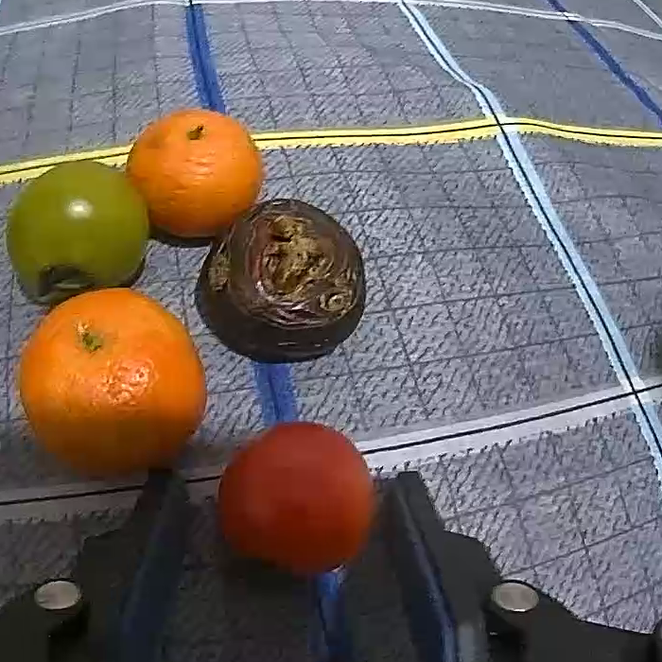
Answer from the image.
### need width of the dark brown fruit at <282, 280>
I need it in meters. Round it. Number only.
0.04

### Let me know the depth of the green tomato at <77, 230>. I need it in meters. Round it. Number only.
0.13

### Distance between the dark brown fruit at <282, 280> and the green tomato at <77, 230> please
I need it in meters. Round it. Number only.
0.05

